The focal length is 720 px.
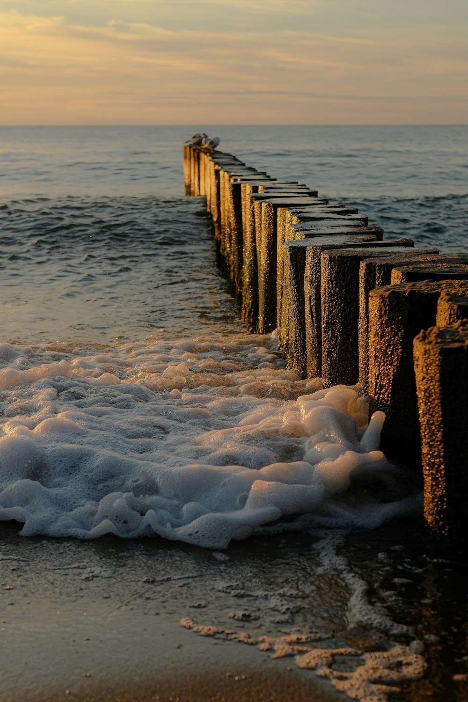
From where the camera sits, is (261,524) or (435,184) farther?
(435,184)

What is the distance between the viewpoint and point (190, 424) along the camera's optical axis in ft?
12.7

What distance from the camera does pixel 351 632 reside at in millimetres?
2080

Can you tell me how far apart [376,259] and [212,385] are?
5.35ft

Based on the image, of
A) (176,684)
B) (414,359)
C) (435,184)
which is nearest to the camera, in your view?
(176,684)

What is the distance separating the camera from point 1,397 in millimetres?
4473

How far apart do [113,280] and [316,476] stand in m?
6.83

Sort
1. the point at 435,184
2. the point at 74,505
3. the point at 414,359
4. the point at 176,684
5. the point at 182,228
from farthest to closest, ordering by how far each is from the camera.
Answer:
1. the point at 435,184
2. the point at 182,228
3. the point at 74,505
4. the point at 414,359
5. the point at 176,684

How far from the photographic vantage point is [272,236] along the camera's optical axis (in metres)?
5.96

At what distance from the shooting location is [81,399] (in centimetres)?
441

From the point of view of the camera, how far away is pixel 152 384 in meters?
4.68

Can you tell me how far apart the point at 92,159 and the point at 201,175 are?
2180 cm

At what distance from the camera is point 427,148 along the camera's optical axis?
44219 millimetres

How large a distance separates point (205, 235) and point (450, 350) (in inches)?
415

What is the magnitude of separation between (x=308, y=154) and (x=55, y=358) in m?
33.6

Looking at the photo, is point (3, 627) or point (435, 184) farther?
point (435, 184)

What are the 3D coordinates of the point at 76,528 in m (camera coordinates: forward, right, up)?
(2.76, -0.61, -0.68)

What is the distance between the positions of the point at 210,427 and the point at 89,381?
4.25 feet

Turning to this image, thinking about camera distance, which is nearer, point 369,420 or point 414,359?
point 414,359

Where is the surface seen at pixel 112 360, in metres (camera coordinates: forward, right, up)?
(5.47, -0.93, -0.07)

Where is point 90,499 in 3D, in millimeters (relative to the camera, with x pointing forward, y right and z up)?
(3002, -602, -621)

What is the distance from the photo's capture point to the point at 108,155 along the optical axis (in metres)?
41.3

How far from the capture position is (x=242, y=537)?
8.80ft
